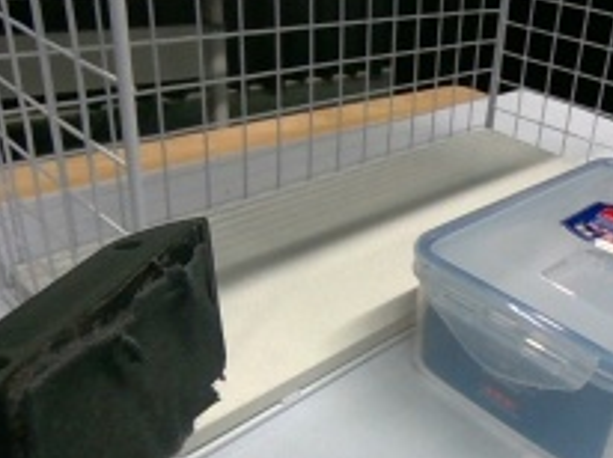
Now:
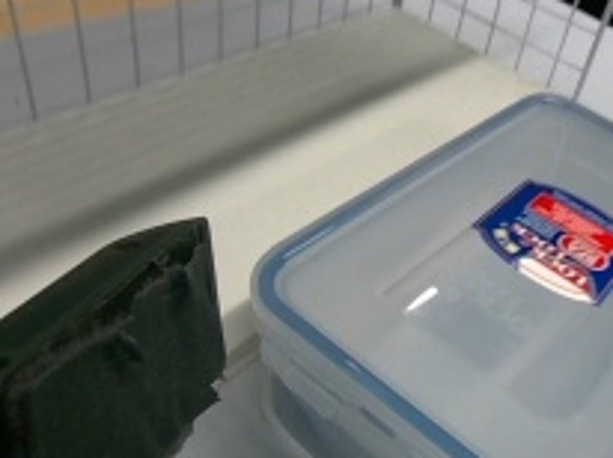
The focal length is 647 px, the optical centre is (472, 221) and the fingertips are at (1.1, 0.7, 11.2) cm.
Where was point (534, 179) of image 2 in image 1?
[602, 201]
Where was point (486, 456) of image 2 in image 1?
[580, 332]
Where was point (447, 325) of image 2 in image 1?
[547, 270]
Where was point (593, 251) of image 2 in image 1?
out of view
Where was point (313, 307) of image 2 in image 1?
[458, 258]
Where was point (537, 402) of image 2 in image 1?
out of view
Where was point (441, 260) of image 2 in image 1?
[539, 239]
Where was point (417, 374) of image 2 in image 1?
[529, 291]
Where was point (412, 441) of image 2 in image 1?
[528, 325]
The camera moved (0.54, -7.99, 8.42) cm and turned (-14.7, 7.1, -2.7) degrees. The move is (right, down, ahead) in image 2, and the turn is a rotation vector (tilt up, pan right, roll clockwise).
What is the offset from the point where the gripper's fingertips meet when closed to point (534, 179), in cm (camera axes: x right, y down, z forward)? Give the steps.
Match in image 1: (602, 201)
Lens distortion: small
Corrected for the turn = (602, 201) rotated by (14.7, -7.1, 2.7) degrees = (528, 36)
Parallax in y = 36 - 179 = -143 px
Pixels from centre = 36 - 221 = -185 px
Depth = (focal length · move down - pixels from centre · move ahead) / parallax = (647 · (-7.99) - (-185) · 8.42) / (-143) = (-5169.53 - (-1557.7)) / (-143) = -3611.83 / (-143) = 25.3 cm
Right of the camera = (x - centre x) · depth / focal length = (534 - 472) · 25.3 / 647 = 2.4 cm
Down from the camera = (y - centre y) · depth / focal length = (179 - 221) · 25.3 / 647 = -1.6 cm
Offset = (right, down, depth) - fingertips = (2.4, -1.6, 25.3) - (1.1, 0.7, 11.2) = (1.3, -2.3, 14.1) cm
Between the fingers? no
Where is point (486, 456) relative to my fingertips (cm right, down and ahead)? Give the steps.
Match in image 1: (580, 332)
Lens distortion: small
Corrected for the turn = (580, 332) rotated by (14.7, -7.1, 2.7) degrees = (496, 167)
Parallax in y = 167 - 456 = -289 px
Pixels from centre = 167 - 221 = -54 px
Depth = (focal length · move down - pixels from centre · move ahead) / parallax = (647 · (-7.99) - (-54) · 8.42) / (-289) = (-5169.53 - (-454.68)) / (-289) = -4714.85 / (-289) = 16.3 cm
Right of the camera = (x - centre x) · depth / focal length = (486 - 472) · 16.3 / 647 = 0.4 cm
Down from the camera = (y - centre y) · depth / focal length = (456 - 221) · 16.3 / 647 = 5.9 cm
Offset = (right, down, depth) - fingertips = (0.4, 5.9, 16.3) - (1.1, 0.7, 11.2) = (-0.7, 5.2, 5.1) cm
Between the fingers? no
